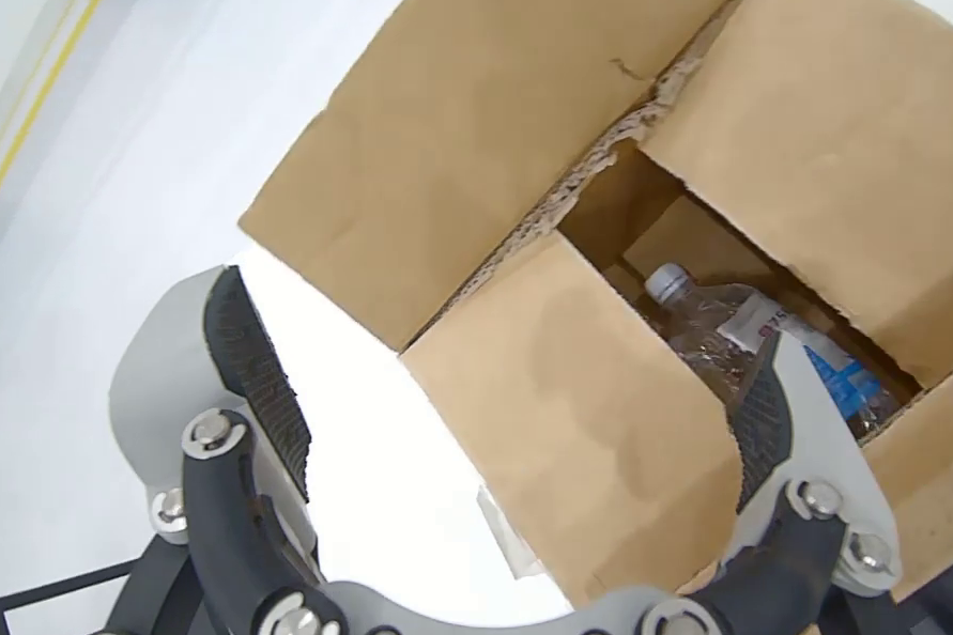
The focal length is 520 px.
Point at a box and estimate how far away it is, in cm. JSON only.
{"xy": [619, 75], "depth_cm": 27.4}
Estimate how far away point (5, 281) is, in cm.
230.3
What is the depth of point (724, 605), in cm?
6.4
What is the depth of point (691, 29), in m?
0.267
